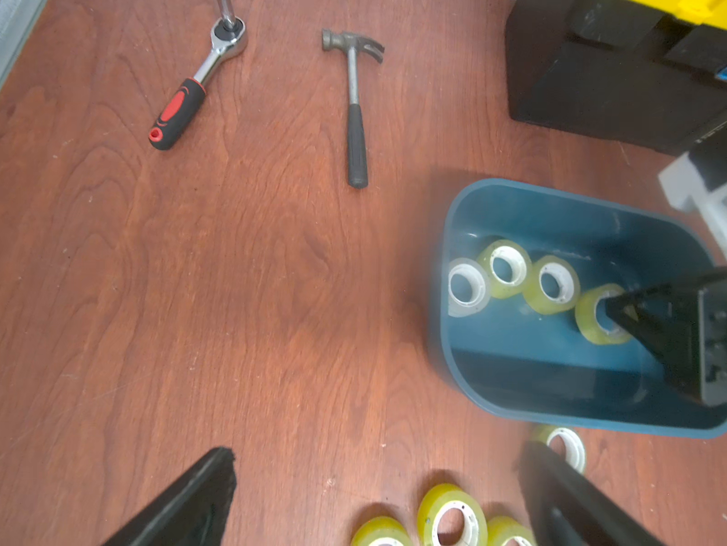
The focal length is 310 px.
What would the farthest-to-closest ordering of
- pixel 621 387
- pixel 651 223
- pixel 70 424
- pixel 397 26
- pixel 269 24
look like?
pixel 397 26 > pixel 269 24 > pixel 621 387 > pixel 651 223 > pixel 70 424

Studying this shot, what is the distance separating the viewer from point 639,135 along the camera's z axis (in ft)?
1.094

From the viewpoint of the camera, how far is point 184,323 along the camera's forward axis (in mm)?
246

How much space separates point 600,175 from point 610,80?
10.0cm

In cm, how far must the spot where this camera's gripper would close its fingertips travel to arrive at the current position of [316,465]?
16.3

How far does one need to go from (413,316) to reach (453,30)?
336 millimetres

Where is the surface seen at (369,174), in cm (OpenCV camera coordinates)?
(0.6, -8.9, 30.2)

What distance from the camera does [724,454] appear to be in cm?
26.5

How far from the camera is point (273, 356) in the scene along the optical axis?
0.809ft

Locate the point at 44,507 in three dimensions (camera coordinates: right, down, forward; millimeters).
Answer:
(-206, 142, 206)

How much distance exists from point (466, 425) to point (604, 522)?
0.205 metres

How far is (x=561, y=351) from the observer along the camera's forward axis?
0.893ft

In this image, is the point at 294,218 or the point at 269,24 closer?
the point at 294,218

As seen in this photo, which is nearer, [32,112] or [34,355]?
[34,355]

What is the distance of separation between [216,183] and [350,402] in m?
0.212

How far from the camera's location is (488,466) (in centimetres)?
24.0

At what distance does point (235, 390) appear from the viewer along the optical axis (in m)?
0.237

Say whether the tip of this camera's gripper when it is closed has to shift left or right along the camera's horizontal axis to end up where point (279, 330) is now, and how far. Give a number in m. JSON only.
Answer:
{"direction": "left", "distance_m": 0.073}

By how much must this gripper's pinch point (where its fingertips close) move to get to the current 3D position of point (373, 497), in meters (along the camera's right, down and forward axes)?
(0.002, 0.106, 0.133)

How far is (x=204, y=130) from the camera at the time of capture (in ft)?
0.964

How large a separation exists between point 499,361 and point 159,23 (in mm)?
448

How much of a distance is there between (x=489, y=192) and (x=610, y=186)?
20.8 centimetres

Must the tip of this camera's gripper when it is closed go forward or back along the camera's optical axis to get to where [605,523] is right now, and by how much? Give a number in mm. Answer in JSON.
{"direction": "back", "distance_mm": 35}

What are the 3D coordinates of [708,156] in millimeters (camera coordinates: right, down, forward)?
(210, -66, 176)

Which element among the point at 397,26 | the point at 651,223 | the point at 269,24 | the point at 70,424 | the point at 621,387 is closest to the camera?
the point at 70,424

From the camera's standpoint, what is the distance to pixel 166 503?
71 mm

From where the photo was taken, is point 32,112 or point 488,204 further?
point 32,112
